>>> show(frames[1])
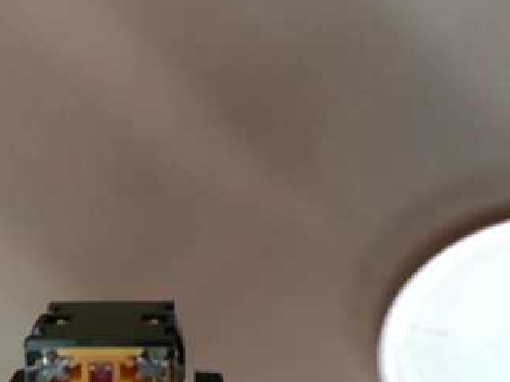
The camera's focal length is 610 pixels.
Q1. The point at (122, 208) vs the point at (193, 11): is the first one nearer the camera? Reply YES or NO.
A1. NO

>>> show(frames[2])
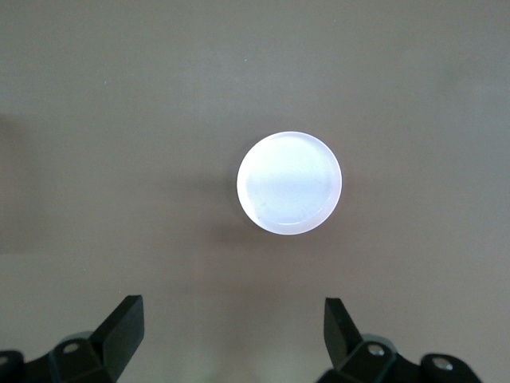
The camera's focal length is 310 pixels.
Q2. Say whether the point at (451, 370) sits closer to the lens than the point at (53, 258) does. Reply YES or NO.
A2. YES

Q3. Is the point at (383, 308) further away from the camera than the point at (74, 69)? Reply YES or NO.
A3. YES

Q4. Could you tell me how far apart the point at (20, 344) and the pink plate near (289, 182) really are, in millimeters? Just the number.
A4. 631

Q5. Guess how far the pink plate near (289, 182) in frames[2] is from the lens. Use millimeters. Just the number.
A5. 559

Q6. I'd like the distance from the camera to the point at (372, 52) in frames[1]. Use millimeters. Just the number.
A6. 321

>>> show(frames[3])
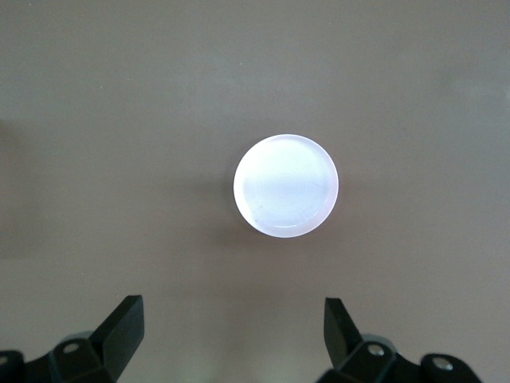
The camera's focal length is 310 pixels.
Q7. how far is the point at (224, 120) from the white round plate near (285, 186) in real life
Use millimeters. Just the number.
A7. 159

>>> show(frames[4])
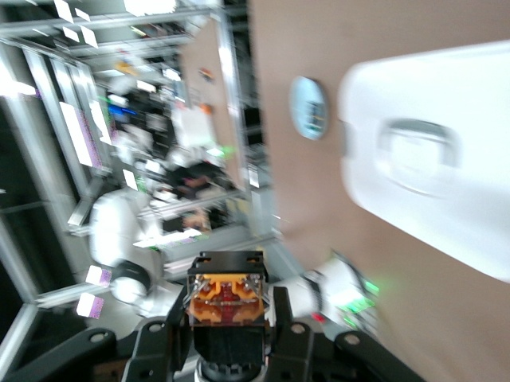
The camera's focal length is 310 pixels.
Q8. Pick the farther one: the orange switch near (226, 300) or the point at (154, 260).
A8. point at (154, 260)

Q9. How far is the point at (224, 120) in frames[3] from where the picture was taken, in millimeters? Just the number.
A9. 537

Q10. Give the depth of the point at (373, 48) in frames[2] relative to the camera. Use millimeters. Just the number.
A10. 517

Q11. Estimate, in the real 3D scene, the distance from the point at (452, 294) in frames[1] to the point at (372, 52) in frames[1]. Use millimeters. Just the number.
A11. 143

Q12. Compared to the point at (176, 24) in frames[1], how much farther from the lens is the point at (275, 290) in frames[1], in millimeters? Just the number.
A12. 53

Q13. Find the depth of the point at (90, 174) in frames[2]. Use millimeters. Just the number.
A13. 552

